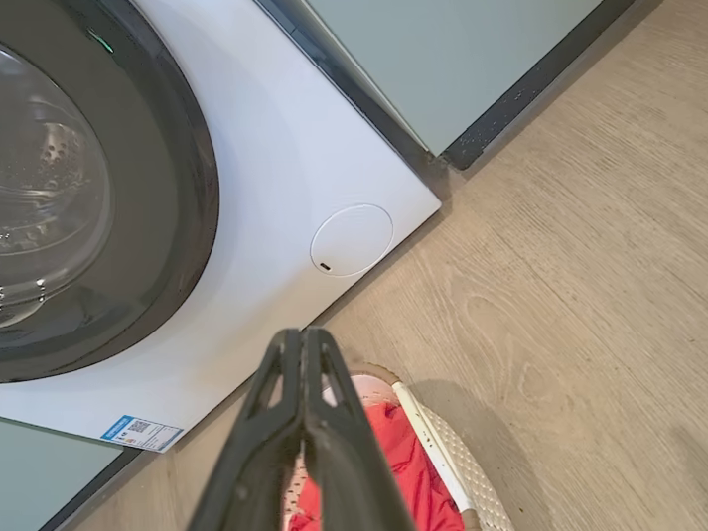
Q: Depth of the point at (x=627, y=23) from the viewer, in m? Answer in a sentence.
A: Relative to the camera, the point at (x=627, y=23) sits at a depth of 0.644 m.
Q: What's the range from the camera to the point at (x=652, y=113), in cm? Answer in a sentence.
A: Seen from the camera, the point at (x=652, y=113) lies at a depth of 57.2 cm.
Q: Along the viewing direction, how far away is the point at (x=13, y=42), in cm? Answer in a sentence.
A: In camera coordinates, the point at (x=13, y=42) has a depth of 35.3 cm.
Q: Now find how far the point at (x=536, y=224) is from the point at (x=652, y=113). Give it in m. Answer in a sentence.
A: The point at (x=652, y=113) and the point at (x=536, y=224) are 0.170 m apart.
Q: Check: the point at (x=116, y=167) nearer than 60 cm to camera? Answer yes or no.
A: yes
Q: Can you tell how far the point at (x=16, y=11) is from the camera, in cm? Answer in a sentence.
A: The point at (x=16, y=11) sits 33.5 cm from the camera.
